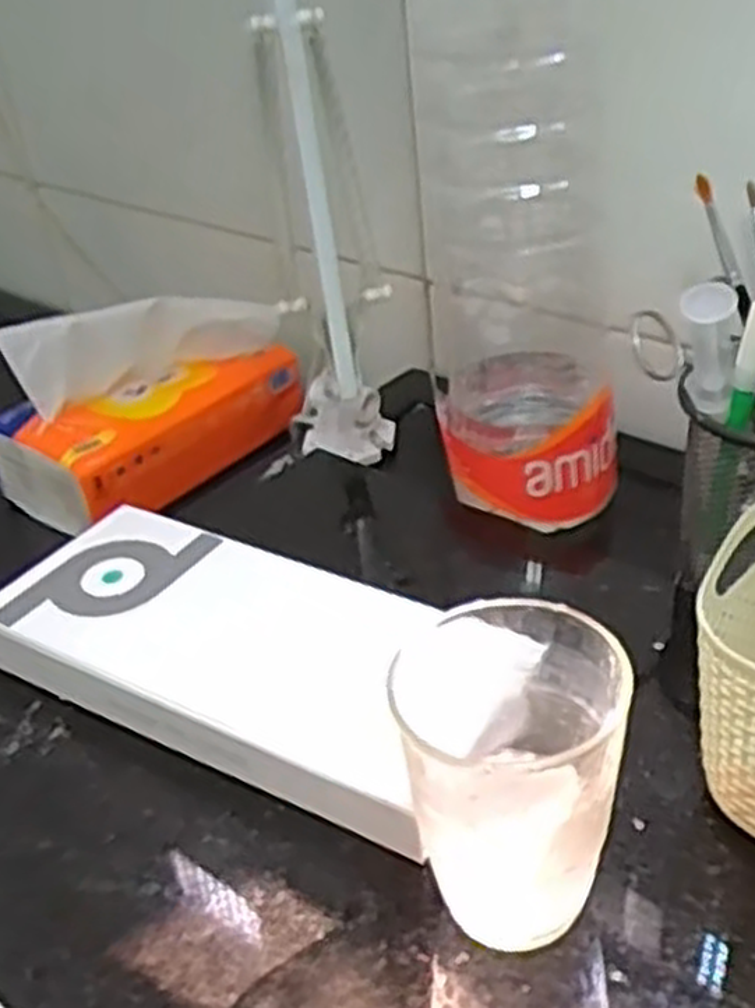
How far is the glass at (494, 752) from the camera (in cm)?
32.1
